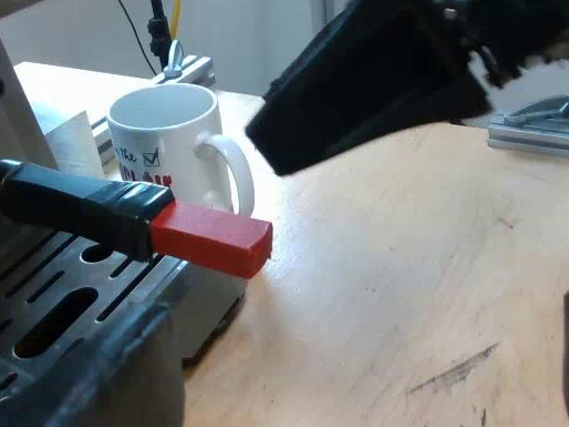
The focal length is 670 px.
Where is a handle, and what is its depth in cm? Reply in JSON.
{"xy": [221, 144], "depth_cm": 47.7}
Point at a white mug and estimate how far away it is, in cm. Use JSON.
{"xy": [169, 141], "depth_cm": 47.6}
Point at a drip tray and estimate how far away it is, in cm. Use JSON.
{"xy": [53, 296], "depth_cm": 38.1}
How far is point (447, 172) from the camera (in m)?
0.59
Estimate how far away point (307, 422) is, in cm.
37.4
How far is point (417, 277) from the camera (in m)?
0.47
